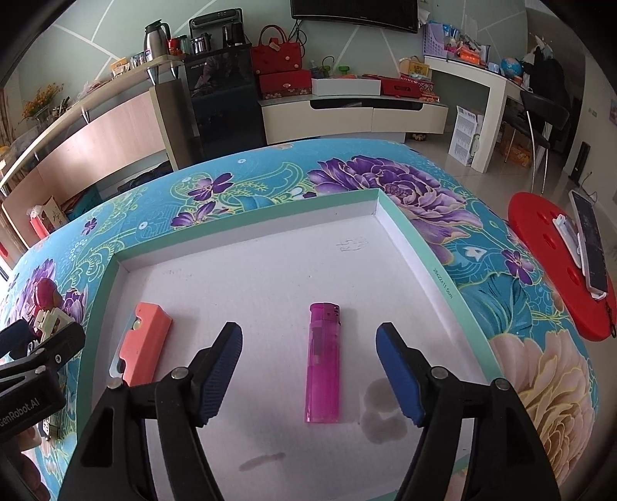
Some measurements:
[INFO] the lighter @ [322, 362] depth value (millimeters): 134
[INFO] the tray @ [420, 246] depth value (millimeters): 171
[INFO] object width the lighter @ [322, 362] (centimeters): 2.0
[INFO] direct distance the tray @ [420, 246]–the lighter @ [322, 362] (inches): 4.5
